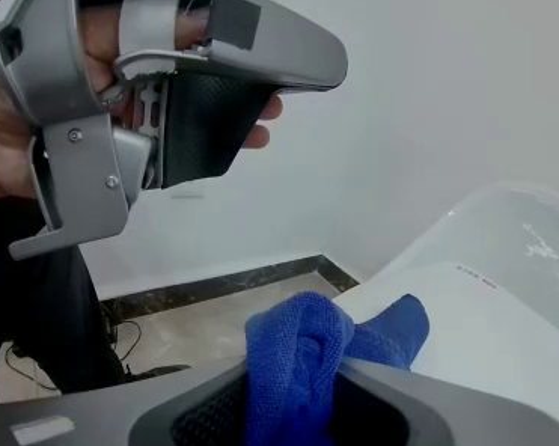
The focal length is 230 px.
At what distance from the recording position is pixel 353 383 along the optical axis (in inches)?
2.75

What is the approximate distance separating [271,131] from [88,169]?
1.992ft

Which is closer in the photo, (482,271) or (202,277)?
(482,271)

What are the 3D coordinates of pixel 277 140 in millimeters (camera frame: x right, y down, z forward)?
(-6, -242, 656)

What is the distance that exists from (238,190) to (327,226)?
0.439 m

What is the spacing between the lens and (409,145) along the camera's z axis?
0.656 metres

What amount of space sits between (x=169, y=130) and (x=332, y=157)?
0.749 metres

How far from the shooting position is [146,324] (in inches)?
22.82

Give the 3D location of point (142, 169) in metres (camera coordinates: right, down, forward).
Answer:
(-0.060, -0.024, 0.093)

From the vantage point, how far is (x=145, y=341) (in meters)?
0.534

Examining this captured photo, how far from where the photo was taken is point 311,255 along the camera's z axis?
38.03 inches

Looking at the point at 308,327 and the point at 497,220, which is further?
the point at 497,220

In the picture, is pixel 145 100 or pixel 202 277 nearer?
pixel 145 100

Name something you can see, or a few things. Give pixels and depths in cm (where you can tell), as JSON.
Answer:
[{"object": "lid", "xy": [520, 318]}, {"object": "cloth", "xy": [285, 347], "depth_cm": 8.4}]

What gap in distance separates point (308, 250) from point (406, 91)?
0.700 meters

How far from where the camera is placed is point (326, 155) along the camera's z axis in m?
0.773

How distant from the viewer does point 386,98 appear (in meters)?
0.694

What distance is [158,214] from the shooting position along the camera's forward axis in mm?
563
